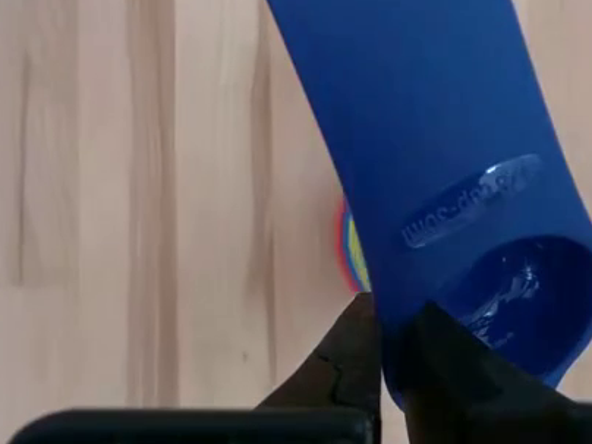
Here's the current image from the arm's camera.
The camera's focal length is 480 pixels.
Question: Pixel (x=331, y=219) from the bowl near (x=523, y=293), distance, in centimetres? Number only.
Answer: 13.4

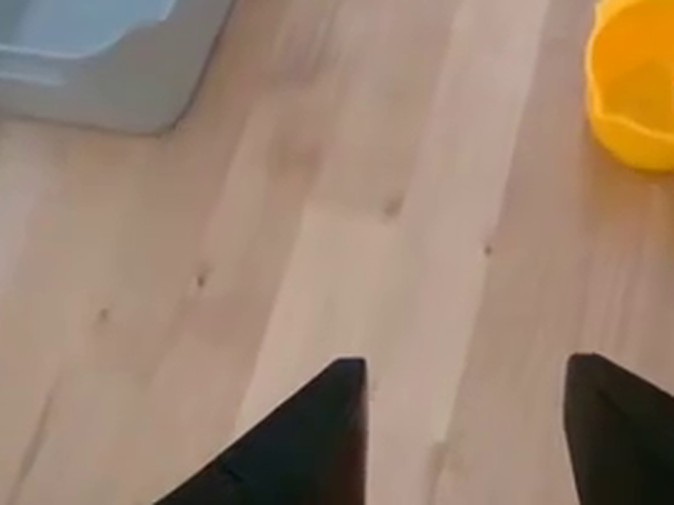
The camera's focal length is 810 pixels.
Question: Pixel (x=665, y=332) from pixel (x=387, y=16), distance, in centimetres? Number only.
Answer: 22.3

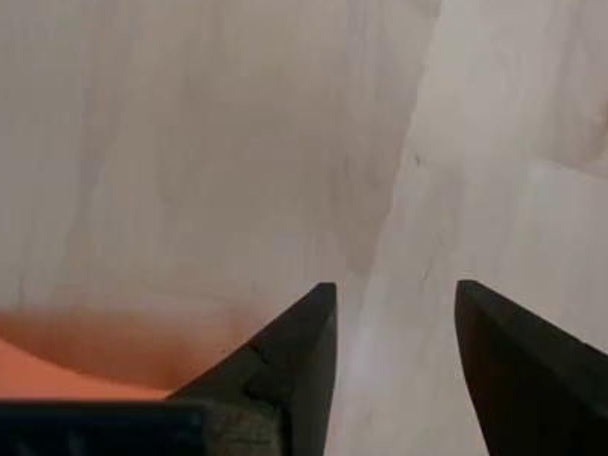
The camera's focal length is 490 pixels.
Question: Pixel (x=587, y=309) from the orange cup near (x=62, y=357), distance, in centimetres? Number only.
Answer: 20.0

